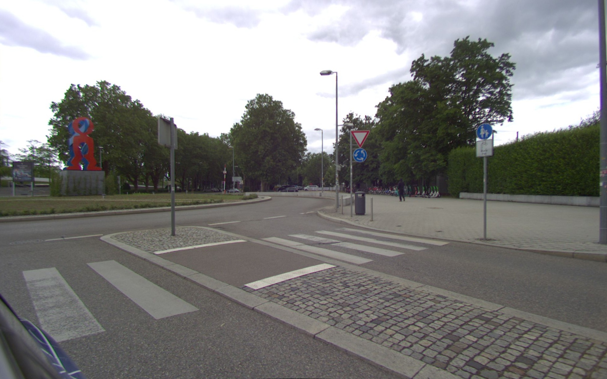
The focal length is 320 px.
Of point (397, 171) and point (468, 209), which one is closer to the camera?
point (468, 209)

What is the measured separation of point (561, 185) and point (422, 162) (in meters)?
14.3

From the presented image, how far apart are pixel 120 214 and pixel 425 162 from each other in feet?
87.8

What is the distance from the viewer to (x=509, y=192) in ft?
68.7

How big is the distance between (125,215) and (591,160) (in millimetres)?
23522

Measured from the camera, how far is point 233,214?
658 inches

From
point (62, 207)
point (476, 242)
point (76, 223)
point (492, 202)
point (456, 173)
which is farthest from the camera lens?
point (456, 173)

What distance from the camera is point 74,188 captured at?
28.6 meters

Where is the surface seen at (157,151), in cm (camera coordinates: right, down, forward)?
(-3533, -891, 7871)

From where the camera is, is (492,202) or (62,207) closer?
(62,207)

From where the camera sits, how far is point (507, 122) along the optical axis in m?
28.9

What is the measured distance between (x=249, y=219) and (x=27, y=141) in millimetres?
93233

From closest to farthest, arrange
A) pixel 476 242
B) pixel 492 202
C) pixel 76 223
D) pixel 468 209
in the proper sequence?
pixel 476 242 → pixel 76 223 → pixel 468 209 → pixel 492 202

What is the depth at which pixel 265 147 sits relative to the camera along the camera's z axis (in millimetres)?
64373

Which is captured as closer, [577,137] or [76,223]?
[76,223]

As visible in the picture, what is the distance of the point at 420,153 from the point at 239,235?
25210 millimetres

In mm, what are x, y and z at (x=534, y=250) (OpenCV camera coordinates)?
(5105, 1307, 6846)

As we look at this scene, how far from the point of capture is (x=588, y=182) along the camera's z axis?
1588 centimetres

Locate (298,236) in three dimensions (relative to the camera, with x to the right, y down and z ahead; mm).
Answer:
(0, 1414, 9478)

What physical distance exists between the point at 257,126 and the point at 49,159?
55.8 metres

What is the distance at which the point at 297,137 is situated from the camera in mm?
70725

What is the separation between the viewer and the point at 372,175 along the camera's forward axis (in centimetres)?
4865

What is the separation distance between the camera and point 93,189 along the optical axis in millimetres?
29777
